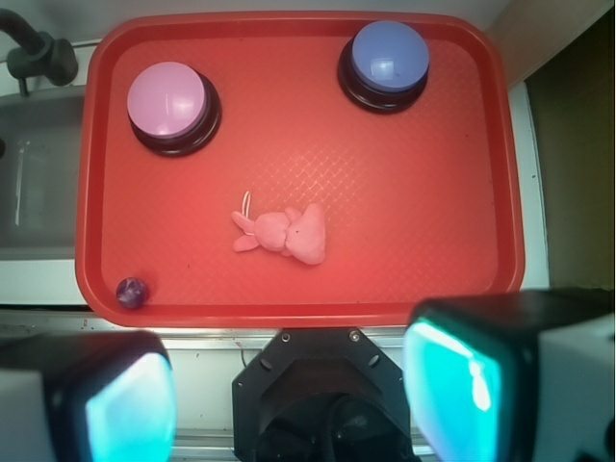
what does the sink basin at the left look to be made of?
Grey metal, probably stainless steel.
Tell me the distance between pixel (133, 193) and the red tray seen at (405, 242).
25.7 centimeters
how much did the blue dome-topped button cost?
Can't tell from a photo.
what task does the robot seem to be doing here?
Looks like a tabletop manipulation setup, with the open gripper over a few small items and nothing grasped yet.
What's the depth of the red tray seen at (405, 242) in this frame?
29.1 centimeters
